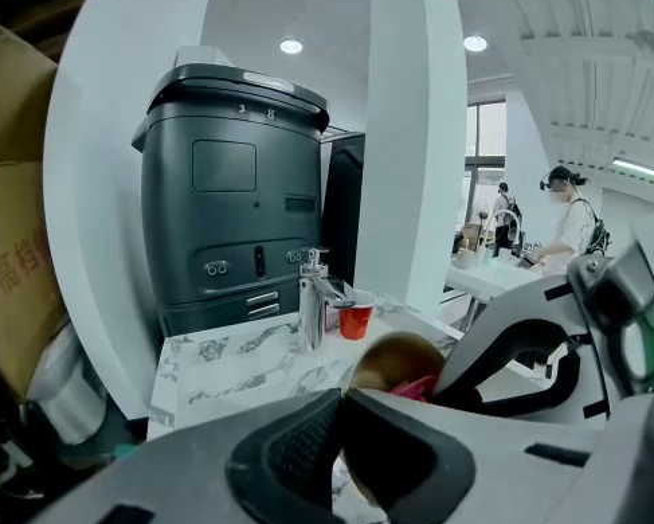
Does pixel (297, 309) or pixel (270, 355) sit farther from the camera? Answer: pixel (297, 309)
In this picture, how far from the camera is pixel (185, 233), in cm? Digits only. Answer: 43.8
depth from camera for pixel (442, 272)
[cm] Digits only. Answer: 58.1
